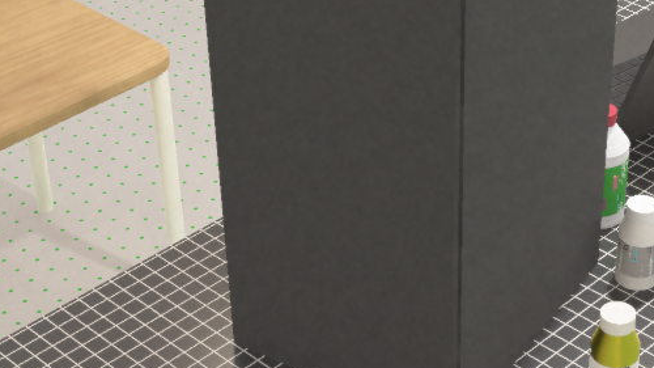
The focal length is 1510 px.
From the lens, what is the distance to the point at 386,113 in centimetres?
116.9

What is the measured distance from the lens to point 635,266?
1447 millimetres

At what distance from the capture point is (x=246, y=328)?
4.592ft

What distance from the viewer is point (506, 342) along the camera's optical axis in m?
1.349

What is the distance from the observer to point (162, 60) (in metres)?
2.270

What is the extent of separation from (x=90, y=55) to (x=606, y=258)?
1035 mm

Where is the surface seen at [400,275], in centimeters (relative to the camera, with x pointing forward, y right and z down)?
(124.9, 6.1, 7.6)

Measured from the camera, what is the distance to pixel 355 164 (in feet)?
3.990

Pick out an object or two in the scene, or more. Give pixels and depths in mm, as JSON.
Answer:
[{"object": "bottle", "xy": [614, 366], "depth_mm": 1272}]

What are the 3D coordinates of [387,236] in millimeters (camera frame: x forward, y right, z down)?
(1235, 50, 43)

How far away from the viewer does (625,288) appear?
1.464m

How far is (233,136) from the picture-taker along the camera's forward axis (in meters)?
1.283
